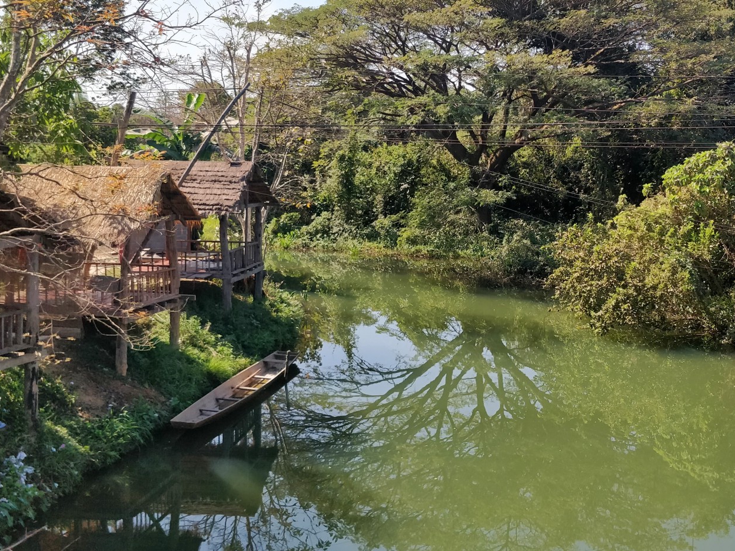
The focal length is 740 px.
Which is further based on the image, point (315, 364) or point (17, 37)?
point (315, 364)

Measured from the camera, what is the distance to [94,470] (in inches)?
386

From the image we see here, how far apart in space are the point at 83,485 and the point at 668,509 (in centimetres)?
793

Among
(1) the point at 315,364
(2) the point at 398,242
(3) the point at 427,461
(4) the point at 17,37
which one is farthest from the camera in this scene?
(2) the point at 398,242

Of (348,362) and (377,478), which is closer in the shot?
(377,478)

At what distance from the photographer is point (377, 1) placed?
87.4ft

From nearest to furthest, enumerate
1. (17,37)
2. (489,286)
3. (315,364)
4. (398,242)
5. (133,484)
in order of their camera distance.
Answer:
(17,37)
(133,484)
(315,364)
(489,286)
(398,242)

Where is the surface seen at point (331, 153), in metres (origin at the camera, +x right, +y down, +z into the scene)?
(-1.73, -5.78, 34.83)

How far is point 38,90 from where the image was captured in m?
12.4

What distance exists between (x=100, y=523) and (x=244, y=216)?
13856mm

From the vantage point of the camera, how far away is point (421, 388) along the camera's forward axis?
16.3 m

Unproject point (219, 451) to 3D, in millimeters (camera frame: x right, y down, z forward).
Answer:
(-2326, 2780, 11516)

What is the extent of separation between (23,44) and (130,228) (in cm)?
298

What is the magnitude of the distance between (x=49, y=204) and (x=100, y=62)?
253 cm

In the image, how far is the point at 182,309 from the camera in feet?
49.6

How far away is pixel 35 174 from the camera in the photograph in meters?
7.14

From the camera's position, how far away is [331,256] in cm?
3386

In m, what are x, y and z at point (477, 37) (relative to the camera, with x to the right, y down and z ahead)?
(3.98, -8.64, 27.02)

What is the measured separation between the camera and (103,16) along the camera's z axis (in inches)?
274

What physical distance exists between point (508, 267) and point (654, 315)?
1019cm

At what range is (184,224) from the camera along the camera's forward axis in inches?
675

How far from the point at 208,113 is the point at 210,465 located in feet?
57.6

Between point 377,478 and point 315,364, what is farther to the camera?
point 315,364
